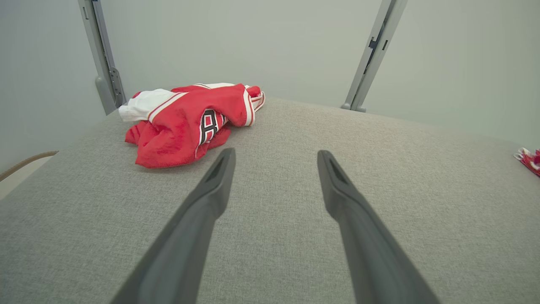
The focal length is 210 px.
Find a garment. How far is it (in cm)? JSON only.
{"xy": [184, 114], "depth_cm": 26.0}
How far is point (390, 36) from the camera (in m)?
0.713
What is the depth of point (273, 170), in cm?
27.8
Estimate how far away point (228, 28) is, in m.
0.721
